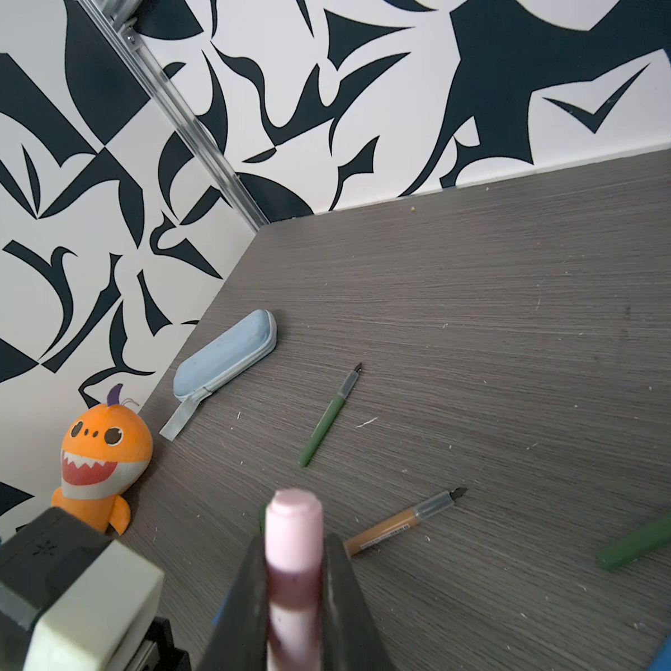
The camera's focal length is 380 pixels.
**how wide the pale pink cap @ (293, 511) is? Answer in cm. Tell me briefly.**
It's about 1.4 centimetres across.

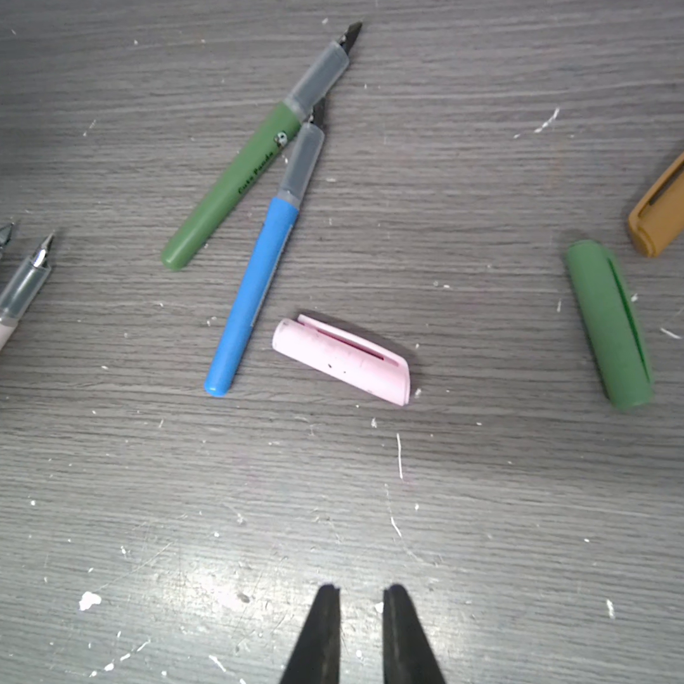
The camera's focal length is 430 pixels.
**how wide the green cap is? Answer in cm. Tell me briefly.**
It's about 1.8 centimetres across.

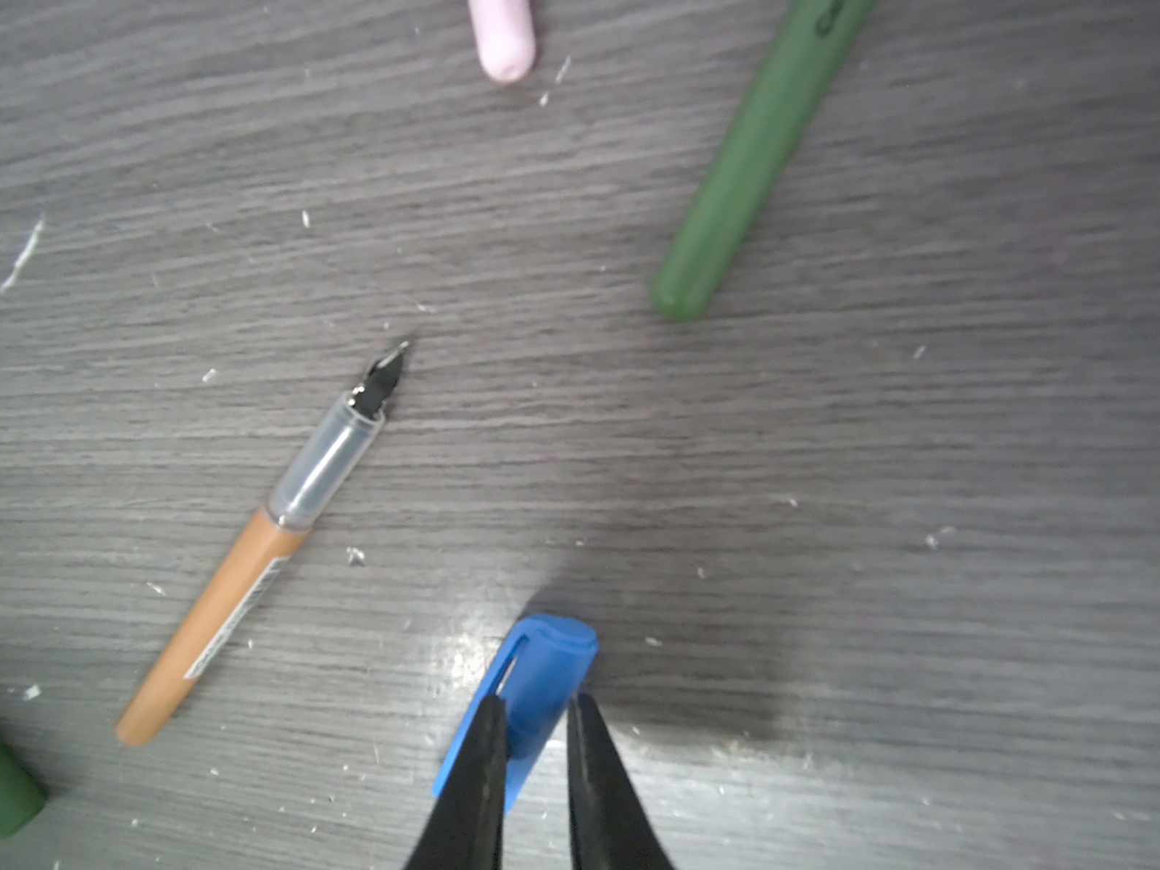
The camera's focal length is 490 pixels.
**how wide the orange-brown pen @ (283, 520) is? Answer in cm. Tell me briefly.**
It's about 1.1 centimetres across.

